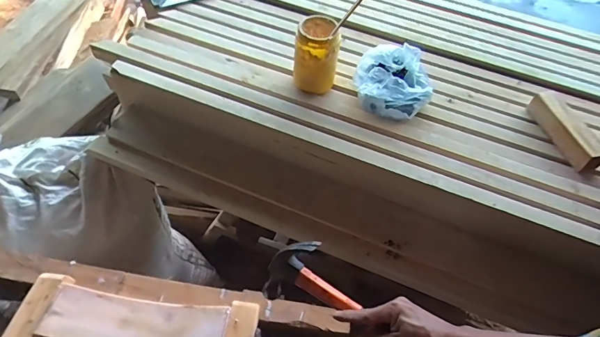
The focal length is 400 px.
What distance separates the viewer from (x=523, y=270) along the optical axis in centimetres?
78.3

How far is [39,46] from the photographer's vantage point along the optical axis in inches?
72.58

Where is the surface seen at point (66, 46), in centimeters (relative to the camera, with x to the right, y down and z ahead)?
(-117.7, -61.6, 201.9)

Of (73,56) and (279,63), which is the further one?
(73,56)

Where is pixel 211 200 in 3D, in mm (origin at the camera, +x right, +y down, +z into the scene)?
(-189, 67, 852)

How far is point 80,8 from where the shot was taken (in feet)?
6.917

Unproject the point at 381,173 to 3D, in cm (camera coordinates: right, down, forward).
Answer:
(16.1, 1.0, 79.5)

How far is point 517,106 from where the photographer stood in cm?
90.0

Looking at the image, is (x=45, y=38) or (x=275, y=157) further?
(x=45, y=38)

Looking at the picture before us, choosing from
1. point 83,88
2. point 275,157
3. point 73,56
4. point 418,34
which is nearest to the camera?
point 275,157

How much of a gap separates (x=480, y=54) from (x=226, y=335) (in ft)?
2.857

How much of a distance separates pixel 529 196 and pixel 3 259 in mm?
995

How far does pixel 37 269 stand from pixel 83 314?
0.158 metres

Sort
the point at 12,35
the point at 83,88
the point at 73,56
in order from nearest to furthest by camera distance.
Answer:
the point at 83,88 → the point at 12,35 → the point at 73,56

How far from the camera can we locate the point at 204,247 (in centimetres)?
151.8

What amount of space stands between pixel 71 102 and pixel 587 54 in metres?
1.714

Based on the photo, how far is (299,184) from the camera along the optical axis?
93.8 cm

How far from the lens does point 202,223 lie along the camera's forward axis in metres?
1.553

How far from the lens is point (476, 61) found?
3.226 feet

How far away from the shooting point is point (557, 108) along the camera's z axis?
2.939 feet

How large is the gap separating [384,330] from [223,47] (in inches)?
28.65

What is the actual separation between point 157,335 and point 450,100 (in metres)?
0.758

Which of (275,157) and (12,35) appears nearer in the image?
(275,157)
